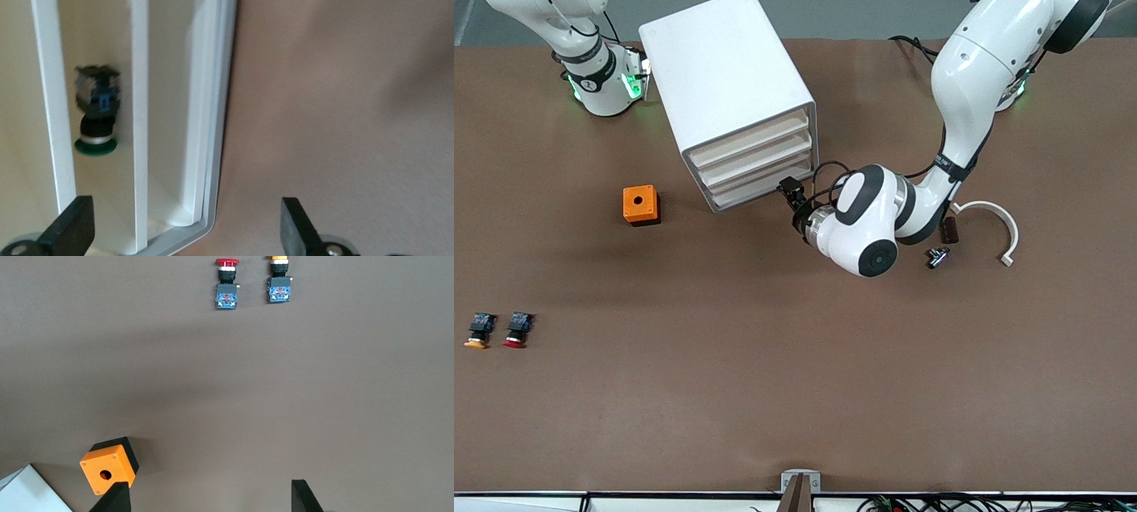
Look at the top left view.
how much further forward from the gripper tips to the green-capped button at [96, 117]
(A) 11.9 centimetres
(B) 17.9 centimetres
A
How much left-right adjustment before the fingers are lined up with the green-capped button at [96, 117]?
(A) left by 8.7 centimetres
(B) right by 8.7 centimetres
A
